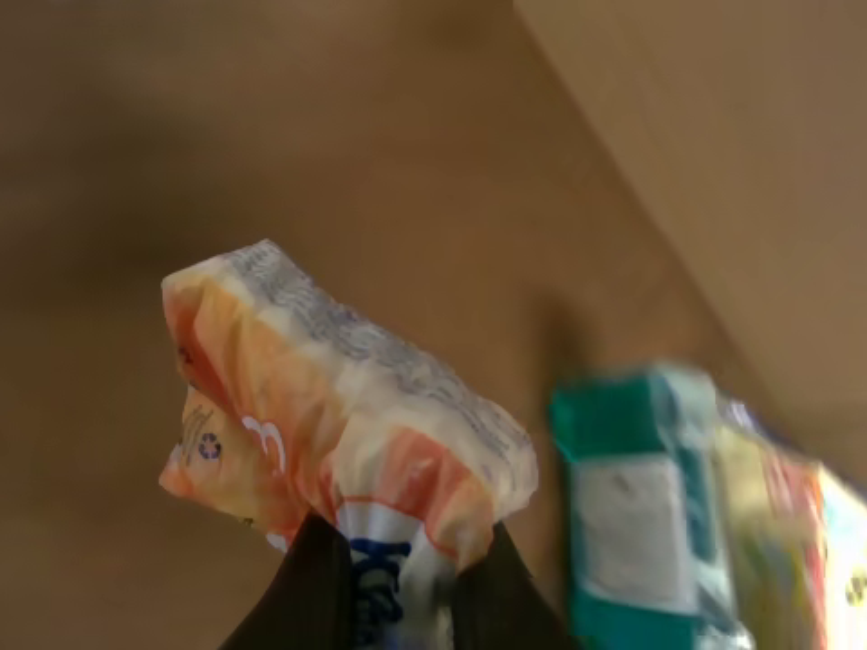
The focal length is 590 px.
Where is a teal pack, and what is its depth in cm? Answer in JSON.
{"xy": [652, 585], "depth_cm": 22.8}
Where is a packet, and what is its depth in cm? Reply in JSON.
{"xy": [344, 432], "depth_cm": 7.7}
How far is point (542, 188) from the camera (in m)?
0.345
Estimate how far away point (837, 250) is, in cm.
32.2
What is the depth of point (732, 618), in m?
0.219
